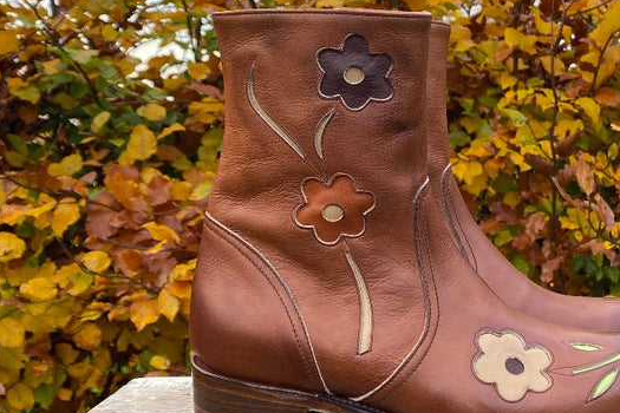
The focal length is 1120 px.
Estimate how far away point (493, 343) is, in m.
0.660
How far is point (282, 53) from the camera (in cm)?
66.4
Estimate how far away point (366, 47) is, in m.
0.657
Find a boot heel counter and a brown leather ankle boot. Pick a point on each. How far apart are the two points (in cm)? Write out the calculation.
Boot heel counter: at (246, 315), depth ≈ 66.3 cm
Brown leather ankle boot: at (377, 274), depth ≈ 66.6 cm
Offset across the image ≈ 8.1 cm
Depth offset = 66.6 − 66.3 = 0.3 cm
Distance = √(offset across the image² + depth offset²) = √(8.1² + 0.3²) = 8.1 cm
